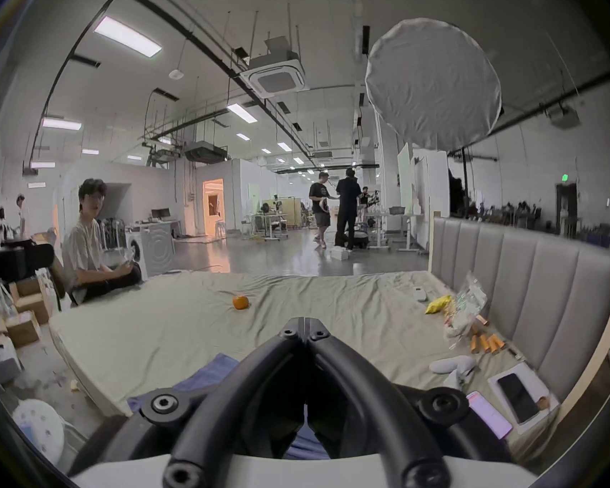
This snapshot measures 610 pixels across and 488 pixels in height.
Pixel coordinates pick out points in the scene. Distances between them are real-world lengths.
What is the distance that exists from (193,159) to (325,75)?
18.445 feet

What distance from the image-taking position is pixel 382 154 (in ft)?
18.28

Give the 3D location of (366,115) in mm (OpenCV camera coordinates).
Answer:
(2324, -4799, 6426)

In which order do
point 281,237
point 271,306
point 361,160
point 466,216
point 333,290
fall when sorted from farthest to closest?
point 361,160 > point 281,237 > point 466,216 > point 333,290 > point 271,306

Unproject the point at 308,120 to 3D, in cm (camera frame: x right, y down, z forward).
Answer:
(16.0, -531.4, 771.1)

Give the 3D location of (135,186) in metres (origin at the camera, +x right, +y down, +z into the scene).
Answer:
(-6.250, -2.020, 5.548)

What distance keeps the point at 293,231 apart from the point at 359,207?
3476 millimetres

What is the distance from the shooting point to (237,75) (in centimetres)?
277.4

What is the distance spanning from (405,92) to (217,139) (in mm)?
8305

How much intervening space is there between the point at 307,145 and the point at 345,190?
5.51 meters

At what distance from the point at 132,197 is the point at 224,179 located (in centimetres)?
365.7

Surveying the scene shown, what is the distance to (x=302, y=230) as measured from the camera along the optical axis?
754.2 centimetres

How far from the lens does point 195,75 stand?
403.8cm

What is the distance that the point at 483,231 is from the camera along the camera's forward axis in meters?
0.60

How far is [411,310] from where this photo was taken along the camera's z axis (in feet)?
2.44

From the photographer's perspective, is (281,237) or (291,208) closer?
(281,237)

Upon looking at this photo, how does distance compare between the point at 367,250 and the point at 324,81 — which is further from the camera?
the point at 324,81

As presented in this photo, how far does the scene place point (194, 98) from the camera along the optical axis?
5271mm

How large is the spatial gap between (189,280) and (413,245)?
420.7 centimetres

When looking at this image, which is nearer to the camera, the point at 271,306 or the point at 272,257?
the point at 271,306

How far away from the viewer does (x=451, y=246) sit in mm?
866

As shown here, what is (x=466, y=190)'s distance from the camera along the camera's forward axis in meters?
1.17

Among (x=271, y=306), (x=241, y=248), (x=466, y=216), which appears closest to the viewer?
(x=271, y=306)
